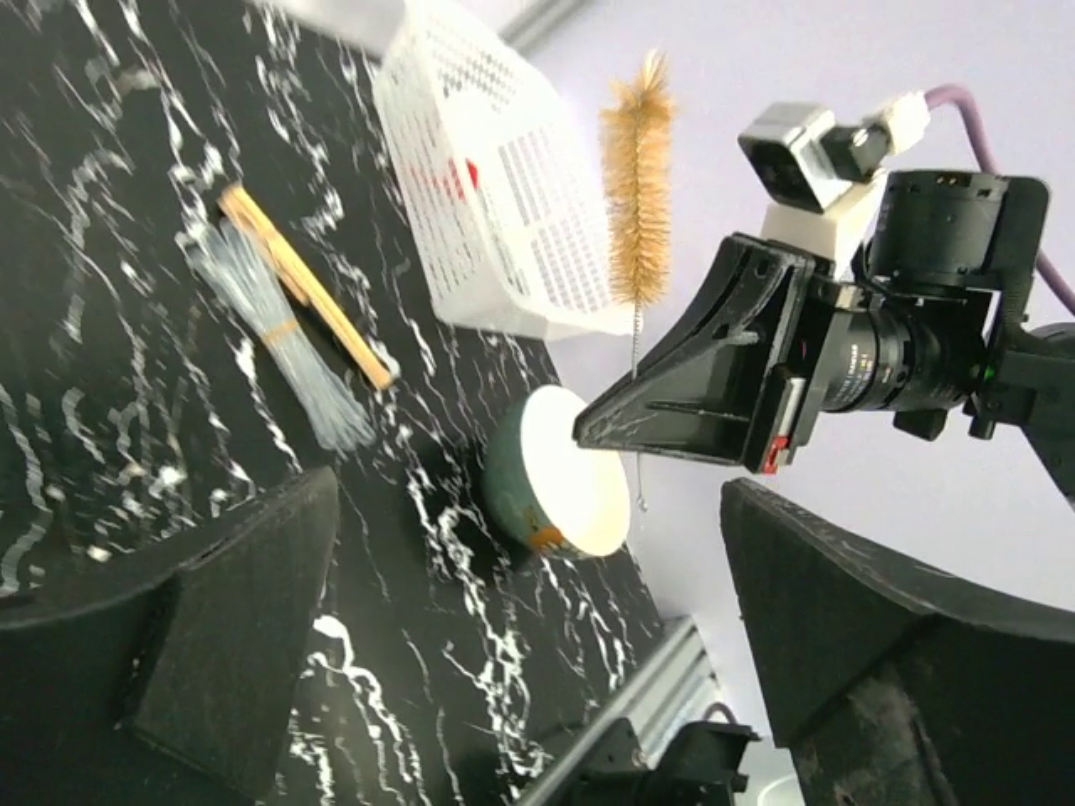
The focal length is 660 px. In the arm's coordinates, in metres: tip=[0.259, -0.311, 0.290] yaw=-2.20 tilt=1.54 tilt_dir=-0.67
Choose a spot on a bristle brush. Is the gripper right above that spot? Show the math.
Bristle brush: pixel (635, 126)
Going straight down, the gripper lands at: (58, 692)
Error right in the picture ≈ 0.021 m
Error up in the picture ≈ 0.154 m
Picture right, in the arm's axes = (cos(yaw), sin(yaw)) = (cos(-2.20), sin(-2.20)) = (-0.589, -0.808)
Picture up, in the arm's axes = (-sin(yaw), cos(yaw)) = (0.808, -0.589)
Move = error right × picture right + error up × picture up = 0.021 × (-0.589, -0.808) + 0.154 × (0.808, -0.589) = (0.112, -0.108) m
Target = tip + move = (0.259, -0.311) + (0.112, -0.108) = (0.371, -0.419) m
Length of the move = √(0.112² + (-0.108)²) = 0.156 m
Lined up (within 0.02 m)? 0.156 ≥ 0.02, so no
